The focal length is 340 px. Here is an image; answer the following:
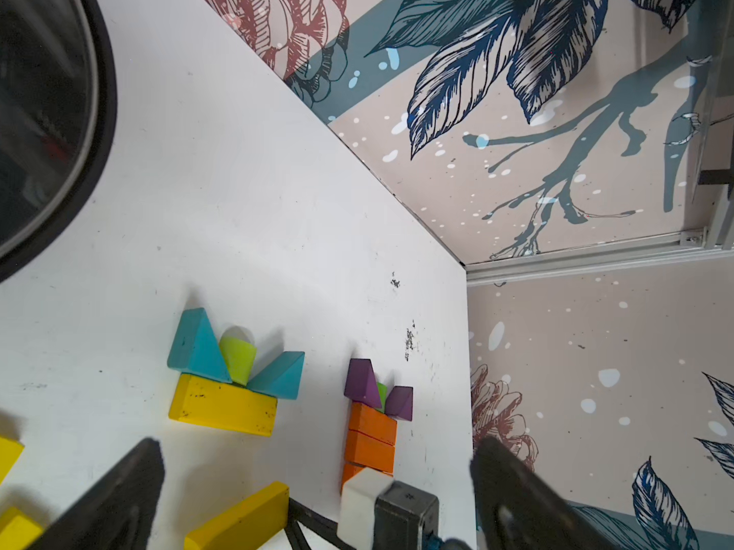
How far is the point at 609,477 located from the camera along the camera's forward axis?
2.202ft

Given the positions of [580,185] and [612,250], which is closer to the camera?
[580,185]

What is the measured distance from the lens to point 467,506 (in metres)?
0.679

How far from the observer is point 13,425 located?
0.162 metres

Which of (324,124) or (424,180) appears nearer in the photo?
(324,124)

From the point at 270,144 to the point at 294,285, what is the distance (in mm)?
146

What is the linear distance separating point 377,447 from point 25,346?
1.198ft

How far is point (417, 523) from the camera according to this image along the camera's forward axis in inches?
7.09

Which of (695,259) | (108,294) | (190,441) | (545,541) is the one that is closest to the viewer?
(545,541)

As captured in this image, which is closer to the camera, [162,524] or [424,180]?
[162,524]

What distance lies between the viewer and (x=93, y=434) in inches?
7.61

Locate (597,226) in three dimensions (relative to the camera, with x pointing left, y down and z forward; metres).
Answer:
(-0.428, -0.090, 0.727)

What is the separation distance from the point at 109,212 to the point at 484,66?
42.4 cm

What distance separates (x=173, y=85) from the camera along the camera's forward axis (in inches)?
10.36

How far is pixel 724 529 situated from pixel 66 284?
85.4cm

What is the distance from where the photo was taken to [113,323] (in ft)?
0.681

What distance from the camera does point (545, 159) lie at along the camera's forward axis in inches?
22.33

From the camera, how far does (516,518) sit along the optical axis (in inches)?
3.32

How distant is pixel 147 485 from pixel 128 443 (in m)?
0.171

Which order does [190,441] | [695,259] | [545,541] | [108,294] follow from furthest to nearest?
[695,259] → [190,441] → [108,294] → [545,541]

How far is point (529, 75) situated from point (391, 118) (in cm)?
16.8

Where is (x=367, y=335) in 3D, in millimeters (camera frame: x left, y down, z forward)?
(4, 74, 469)

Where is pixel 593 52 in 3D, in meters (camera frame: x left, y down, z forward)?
(-0.245, -0.232, 0.411)
